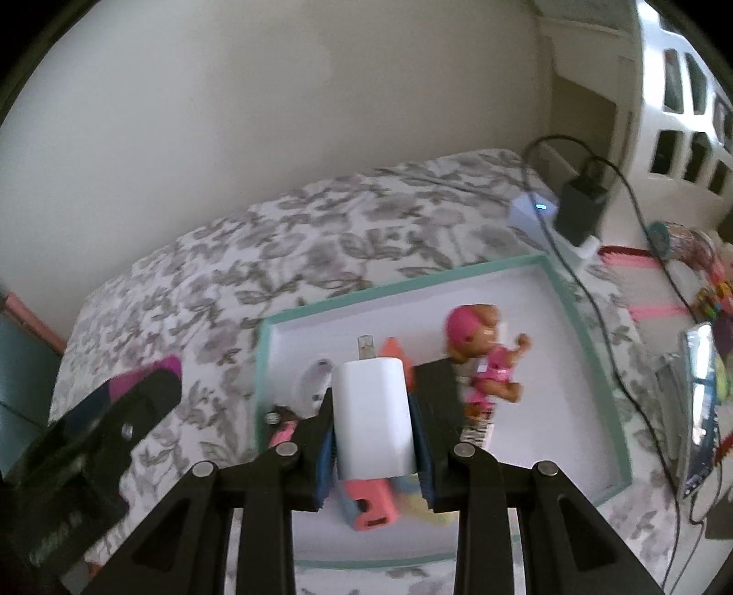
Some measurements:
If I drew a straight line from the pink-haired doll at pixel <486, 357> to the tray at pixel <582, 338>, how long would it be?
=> roughly 11.1 cm
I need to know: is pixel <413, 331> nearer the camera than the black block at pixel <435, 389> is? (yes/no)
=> no
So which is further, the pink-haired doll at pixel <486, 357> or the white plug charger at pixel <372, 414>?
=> the pink-haired doll
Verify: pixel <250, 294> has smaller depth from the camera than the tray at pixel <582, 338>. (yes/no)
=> no
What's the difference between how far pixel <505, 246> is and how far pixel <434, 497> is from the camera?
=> roughly 22.5 cm
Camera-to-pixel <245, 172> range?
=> roughly 44.3 cm
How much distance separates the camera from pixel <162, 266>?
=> roughly 46.1 cm
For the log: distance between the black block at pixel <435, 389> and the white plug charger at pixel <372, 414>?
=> roughly 11.1 cm
